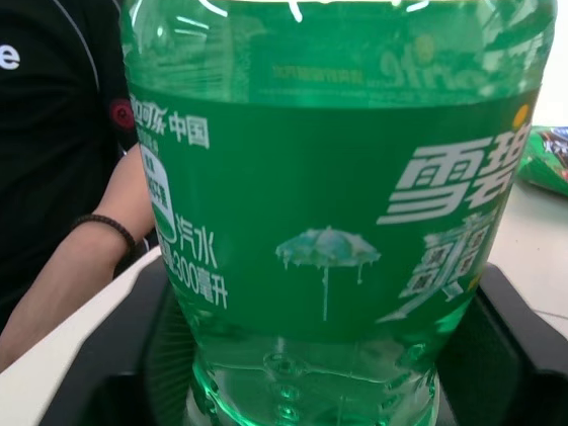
Estimate the camera's range to the surface at column 301, row 368. (in centimeters) Leave out the unit.

6.4

how far the surface at column 268, row 419 from the surface at column 301, row 368
(in centimeters) Leave out the unit.

1.5

Please report the distance between the lens and the surface at column 113, row 109. (in centimeters) Leave out the unit.

51.9

Does the surface at column 58, row 13 sit beyond the 20 centimeters mark from the camera? Answer yes or no.

yes

Say how far the surface at column 58, row 13 is from the surface at column 155, row 331. (in centimeters) Leave out the unit.

51.8

I need to know: is the surface at column 472, row 300 over 3 centimeters from the camera? Answer yes or no.

yes

how far is the surface at column 281, row 424 from the surface at column 472, row 300 in real life
(in centimeters) Leave out the unit.

4.0

